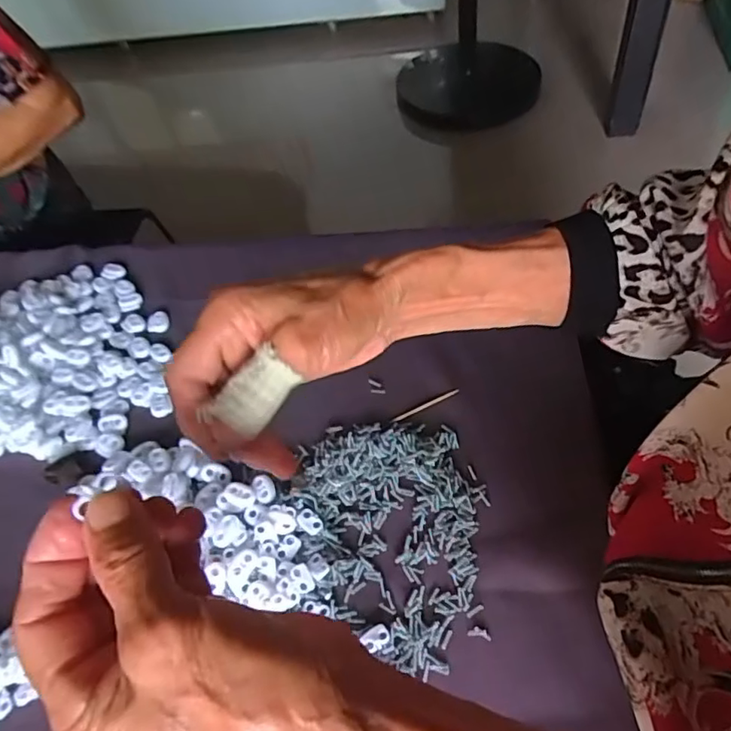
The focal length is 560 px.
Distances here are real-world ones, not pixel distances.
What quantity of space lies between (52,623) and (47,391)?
361 mm

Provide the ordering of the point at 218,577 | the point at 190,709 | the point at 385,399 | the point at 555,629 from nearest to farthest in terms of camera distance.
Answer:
the point at 190,709 < the point at 555,629 < the point at 218,577 < the point at 385,399

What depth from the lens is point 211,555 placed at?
386mm

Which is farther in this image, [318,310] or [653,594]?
[653,594]

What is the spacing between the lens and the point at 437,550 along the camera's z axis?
1.226ft

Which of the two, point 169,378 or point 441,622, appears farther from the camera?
point 441,622

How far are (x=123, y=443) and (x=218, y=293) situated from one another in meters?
0.265

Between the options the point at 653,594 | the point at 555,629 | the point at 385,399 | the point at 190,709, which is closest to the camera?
the point at 190,709

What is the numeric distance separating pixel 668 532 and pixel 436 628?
154mm

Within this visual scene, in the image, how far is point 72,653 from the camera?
178 millimetres

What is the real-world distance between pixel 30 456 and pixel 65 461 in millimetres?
29

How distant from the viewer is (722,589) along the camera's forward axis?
27.2 centimetres

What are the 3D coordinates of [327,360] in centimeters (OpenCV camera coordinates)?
(-1.6, -0.2, 25.6)

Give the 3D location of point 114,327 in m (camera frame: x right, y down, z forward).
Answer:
(-0.226, -0.032, 0.547)

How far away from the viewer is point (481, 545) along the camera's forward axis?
374mm

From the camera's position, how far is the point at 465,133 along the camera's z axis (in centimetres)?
162.9

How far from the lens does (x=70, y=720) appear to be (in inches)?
6.56

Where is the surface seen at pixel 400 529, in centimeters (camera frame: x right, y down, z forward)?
(2.6, 11.7, 39.0)

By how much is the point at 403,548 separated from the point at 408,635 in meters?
0.058

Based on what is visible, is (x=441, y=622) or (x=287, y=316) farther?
(x=441, y=622)

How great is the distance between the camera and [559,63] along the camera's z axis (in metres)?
1.676

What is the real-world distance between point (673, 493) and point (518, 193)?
1.710 meters

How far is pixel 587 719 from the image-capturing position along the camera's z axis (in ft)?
0.974
